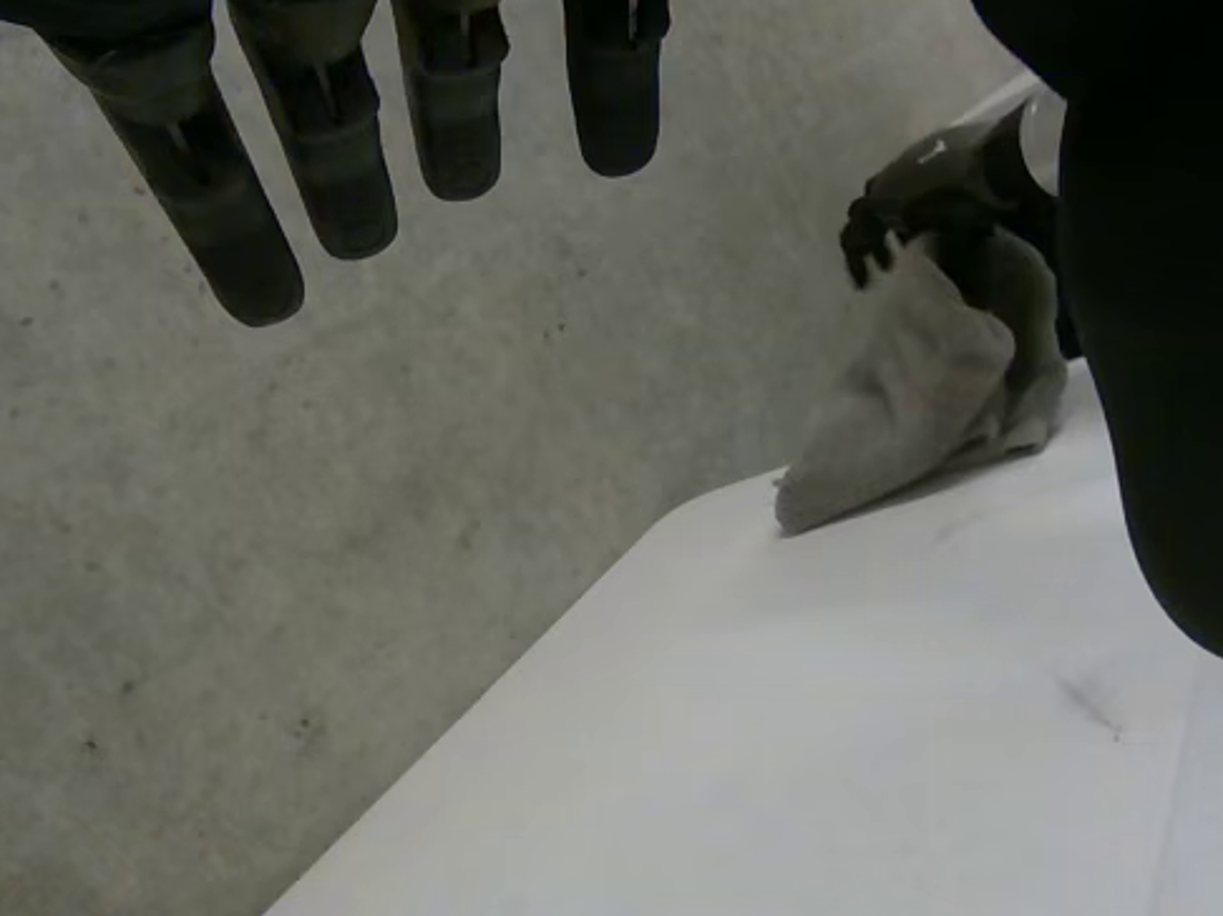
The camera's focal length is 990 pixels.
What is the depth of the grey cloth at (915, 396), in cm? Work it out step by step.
Physical size ~ 12.6 cm
Edges: (876, 284), (941, 470)
Size in pixels = sqrt((941 - 876)**2 + (470 - 284)**2) = 197 px
Depth = focal length * physical size / size in pixels = 990 * 12.6 / 197 = 63.3 cm
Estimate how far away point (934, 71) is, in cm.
177.4
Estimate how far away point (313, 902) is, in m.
0.61
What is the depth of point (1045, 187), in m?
0.54
